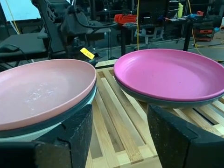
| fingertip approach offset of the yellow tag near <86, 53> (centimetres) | 33.2 |
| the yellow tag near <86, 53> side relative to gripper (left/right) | left |
